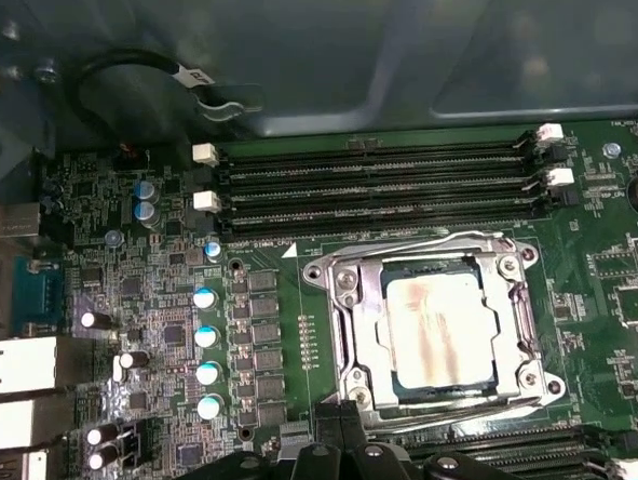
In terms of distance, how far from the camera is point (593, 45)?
6.19 inches

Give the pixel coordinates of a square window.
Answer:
(450,383)

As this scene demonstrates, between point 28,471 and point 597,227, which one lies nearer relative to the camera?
point 28,471

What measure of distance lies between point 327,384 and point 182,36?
0.13 metres

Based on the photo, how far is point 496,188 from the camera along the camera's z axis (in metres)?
0.19

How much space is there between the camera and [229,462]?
0.336 feet

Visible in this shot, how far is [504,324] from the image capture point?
17.3 centimetres

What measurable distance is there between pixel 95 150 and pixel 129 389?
102 millimetres

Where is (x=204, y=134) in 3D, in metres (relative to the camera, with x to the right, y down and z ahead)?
(-0.050, -0.046, 0.186)

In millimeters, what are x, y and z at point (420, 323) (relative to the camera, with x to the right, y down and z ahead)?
(40, 33, 170)

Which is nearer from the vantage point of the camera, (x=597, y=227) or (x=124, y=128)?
(x=124, y=128)

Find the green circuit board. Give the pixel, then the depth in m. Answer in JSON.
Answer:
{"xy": [606, 258], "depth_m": 0.191}

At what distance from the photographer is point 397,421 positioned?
165 mm

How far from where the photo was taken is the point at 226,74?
15.5 cm

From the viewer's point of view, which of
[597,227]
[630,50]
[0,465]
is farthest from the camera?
[597,227]

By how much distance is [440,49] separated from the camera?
15.1 cm

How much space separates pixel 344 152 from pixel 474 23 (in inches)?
2.83

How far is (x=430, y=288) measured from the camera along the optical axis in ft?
0.57

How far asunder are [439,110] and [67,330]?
180mm
